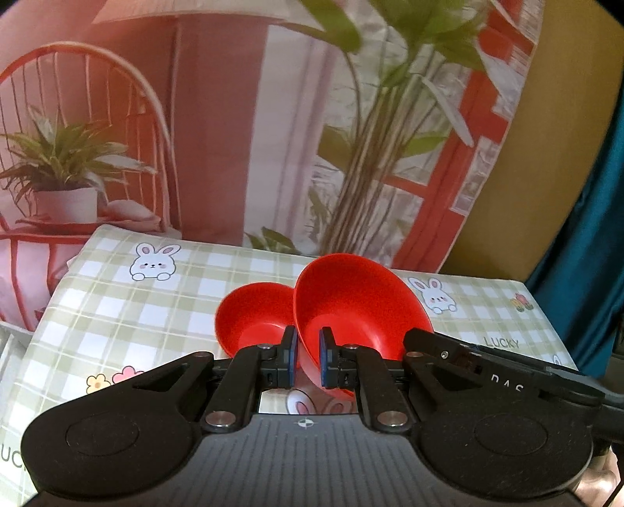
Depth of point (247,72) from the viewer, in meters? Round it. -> roughly 0.27 meters
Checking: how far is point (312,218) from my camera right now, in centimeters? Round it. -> roughly 44 centimeters
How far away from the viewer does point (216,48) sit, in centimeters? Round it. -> roughly 24 centimeters
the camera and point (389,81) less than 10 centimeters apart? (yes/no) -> no
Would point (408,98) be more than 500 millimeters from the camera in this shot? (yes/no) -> no
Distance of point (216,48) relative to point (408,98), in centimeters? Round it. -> roughly 24 centimeters
